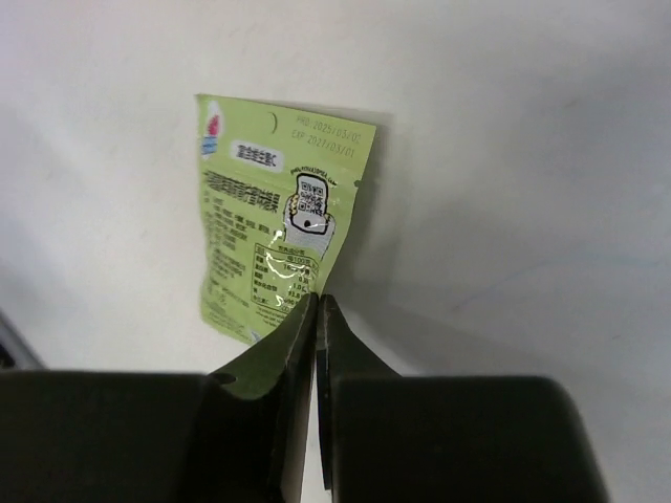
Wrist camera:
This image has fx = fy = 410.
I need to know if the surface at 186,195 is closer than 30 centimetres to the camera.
Yep.
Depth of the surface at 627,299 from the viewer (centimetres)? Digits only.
10.6
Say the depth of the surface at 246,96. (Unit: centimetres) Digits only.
15.5
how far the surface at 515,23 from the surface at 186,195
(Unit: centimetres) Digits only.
14.8
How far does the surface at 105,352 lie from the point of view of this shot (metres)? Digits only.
0.290
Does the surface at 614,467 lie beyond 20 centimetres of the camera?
Nope.
